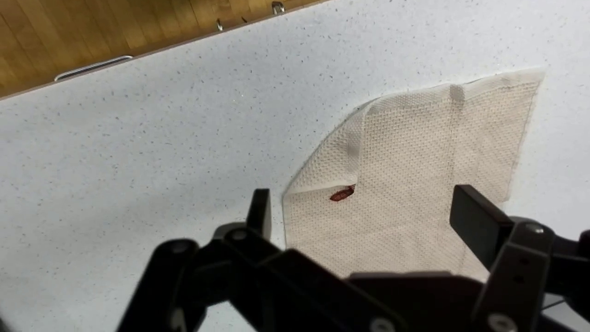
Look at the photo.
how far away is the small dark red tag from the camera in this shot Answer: 43.3cm.
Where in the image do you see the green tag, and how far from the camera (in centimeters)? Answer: I don't see a green tag.
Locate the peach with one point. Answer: I can't find the peach in this picture.
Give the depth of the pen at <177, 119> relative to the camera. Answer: The camera can't see the pen from here.
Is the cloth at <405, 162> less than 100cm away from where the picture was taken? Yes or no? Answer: yes
